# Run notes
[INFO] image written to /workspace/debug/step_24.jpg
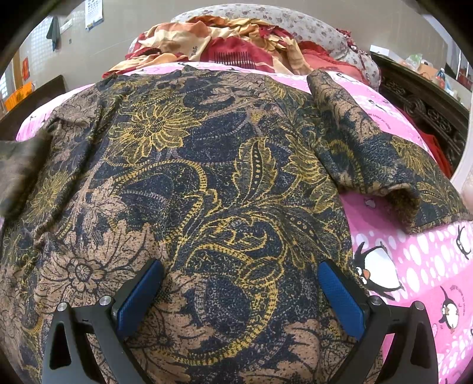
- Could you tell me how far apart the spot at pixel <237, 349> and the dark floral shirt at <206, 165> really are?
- 11.9 centimetres
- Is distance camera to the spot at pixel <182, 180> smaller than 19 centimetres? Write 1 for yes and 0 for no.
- 1
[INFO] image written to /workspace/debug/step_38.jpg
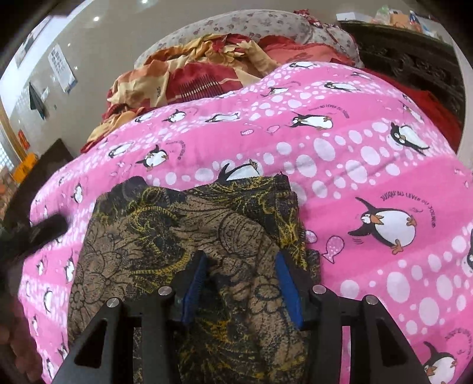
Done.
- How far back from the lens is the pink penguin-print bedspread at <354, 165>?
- 13.4 centimetres
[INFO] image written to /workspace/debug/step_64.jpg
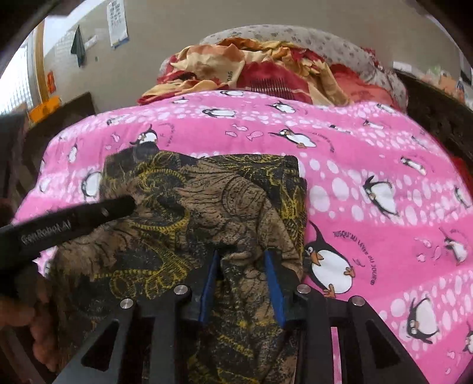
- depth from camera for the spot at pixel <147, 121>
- 23.1 centimetres
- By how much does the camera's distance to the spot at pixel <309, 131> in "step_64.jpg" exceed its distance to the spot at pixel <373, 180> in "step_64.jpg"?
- 4.4 centimetres
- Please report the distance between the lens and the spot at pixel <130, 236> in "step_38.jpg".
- 13.7 centimetres
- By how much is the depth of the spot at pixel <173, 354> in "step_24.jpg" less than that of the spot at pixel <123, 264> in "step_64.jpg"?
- 4.3 centimetres
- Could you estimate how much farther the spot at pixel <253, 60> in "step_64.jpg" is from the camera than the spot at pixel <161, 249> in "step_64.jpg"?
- 38.3 centimetres
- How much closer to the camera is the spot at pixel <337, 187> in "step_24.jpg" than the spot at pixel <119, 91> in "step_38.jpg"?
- 33.3 centimetres
